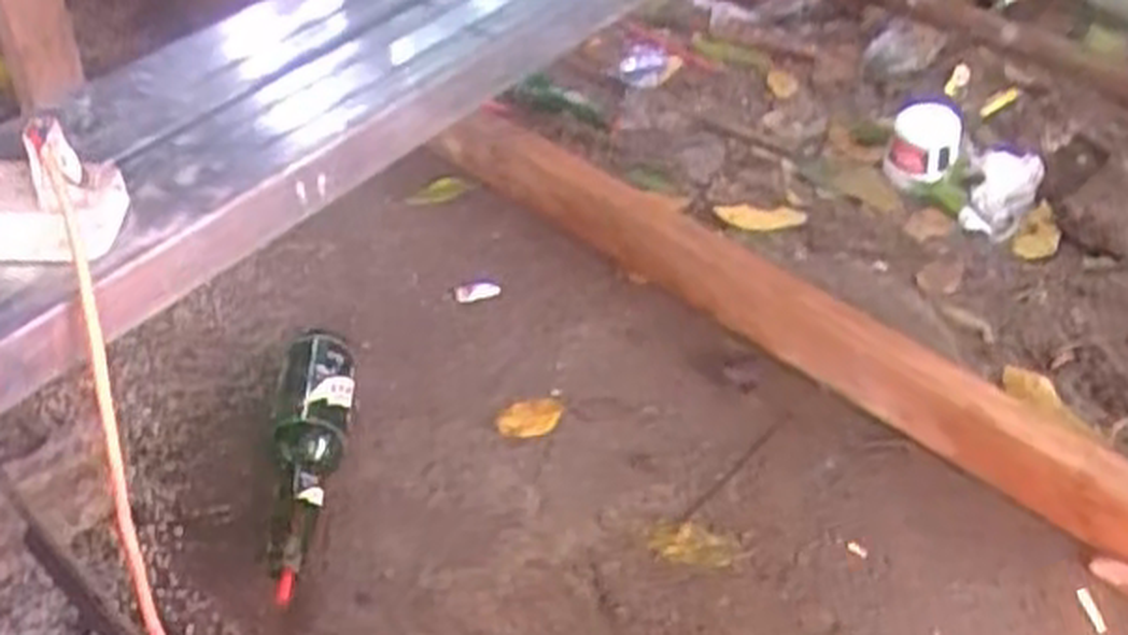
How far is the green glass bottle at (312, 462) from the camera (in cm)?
93.0
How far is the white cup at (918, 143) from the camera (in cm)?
143.4
